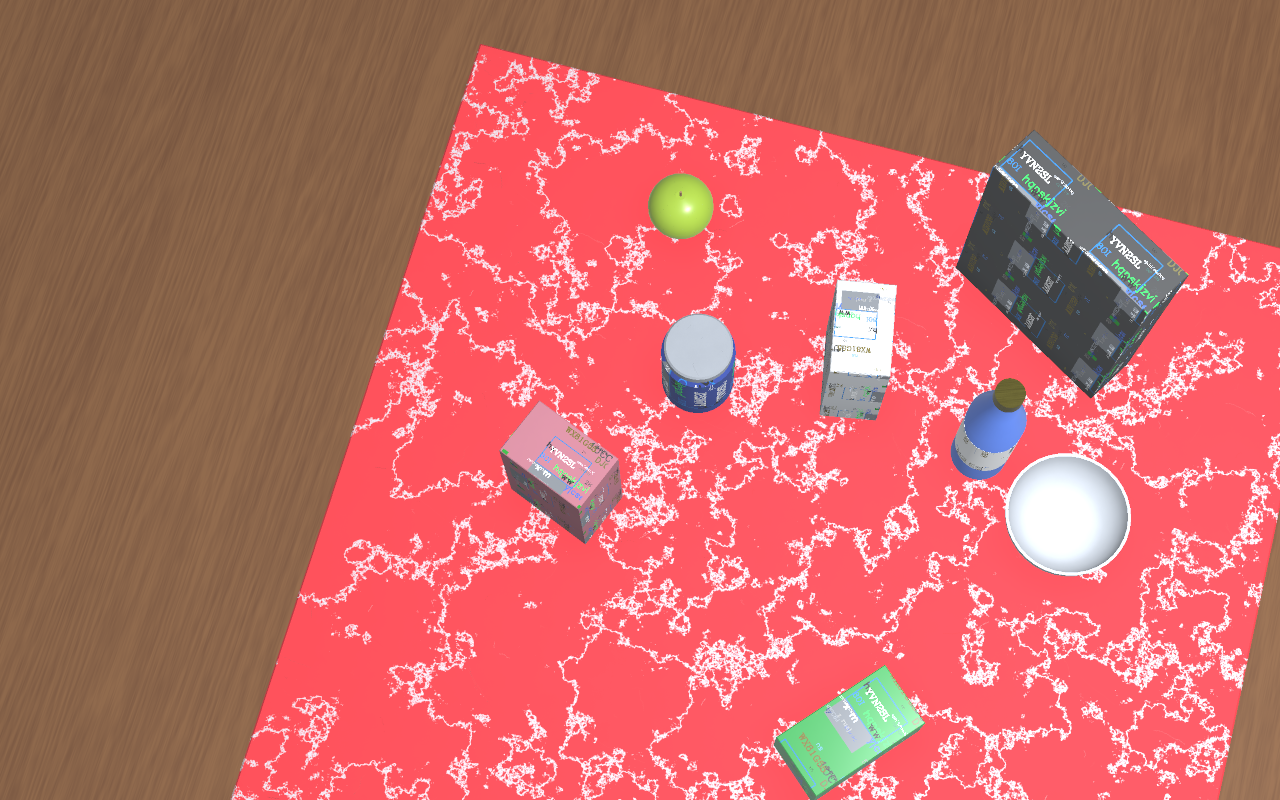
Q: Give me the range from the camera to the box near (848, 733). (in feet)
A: 7.1 ft
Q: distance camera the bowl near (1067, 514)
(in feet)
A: 7.5 ft
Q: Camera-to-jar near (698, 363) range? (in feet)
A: 7.3 ft
